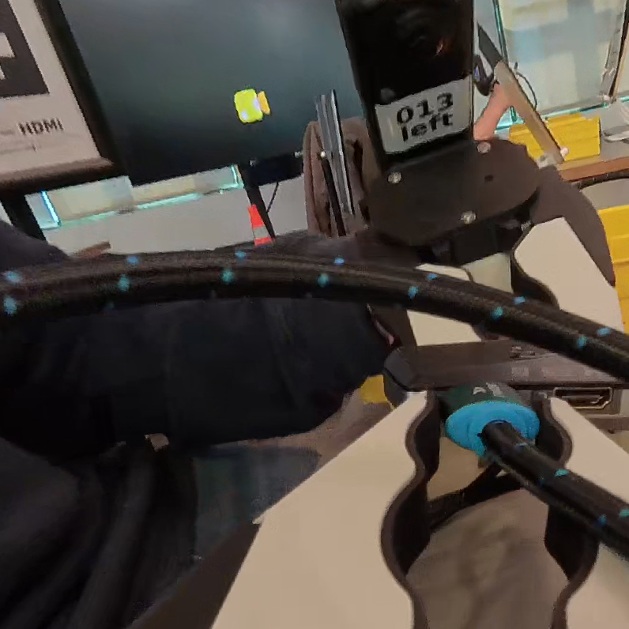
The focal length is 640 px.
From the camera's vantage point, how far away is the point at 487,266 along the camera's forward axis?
0.27 meters

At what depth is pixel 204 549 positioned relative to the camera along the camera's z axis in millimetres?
401

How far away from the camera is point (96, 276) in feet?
0.29

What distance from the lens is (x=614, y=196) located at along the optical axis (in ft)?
4.51

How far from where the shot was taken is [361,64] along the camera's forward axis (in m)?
0.25

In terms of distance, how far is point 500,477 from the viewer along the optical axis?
0.36 m

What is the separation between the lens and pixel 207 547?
1.325 ft

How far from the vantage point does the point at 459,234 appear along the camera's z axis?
0.855 ft

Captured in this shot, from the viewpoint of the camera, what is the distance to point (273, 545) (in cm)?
9.0
